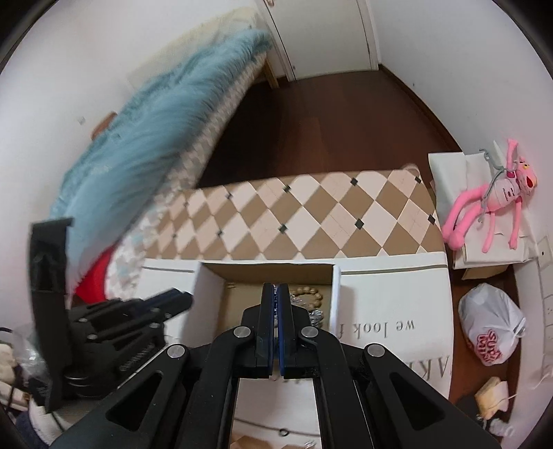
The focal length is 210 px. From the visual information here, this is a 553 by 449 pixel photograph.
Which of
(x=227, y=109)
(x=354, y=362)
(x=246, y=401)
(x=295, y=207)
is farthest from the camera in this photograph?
(x=227, y=109)

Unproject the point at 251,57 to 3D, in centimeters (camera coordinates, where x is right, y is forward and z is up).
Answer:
(-15.4, 101.5, 114.7)

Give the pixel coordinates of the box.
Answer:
[333,294]

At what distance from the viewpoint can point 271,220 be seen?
35.7 cm

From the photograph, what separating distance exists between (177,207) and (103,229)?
198 mm

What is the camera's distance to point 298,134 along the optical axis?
1.193 meters

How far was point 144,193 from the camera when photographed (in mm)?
465

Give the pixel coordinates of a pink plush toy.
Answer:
[498, 197]

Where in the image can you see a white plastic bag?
(491, 332)

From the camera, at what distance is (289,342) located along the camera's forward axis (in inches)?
3.01

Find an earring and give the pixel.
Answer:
[309,443]

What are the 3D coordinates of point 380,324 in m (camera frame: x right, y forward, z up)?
(0.131, 0.225, -0.112)

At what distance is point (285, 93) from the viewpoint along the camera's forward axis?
157.8cm

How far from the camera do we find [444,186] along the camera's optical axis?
51.7 cm

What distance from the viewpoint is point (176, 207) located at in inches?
18.47

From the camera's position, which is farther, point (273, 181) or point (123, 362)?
point (273, 181)

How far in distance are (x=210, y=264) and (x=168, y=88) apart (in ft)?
5.417

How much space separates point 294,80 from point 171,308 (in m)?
2.222

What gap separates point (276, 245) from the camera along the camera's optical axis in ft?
1.084

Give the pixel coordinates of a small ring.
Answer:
(282, 432)

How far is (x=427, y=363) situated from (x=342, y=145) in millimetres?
1086

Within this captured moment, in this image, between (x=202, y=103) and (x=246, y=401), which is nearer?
(x=246, y=401)
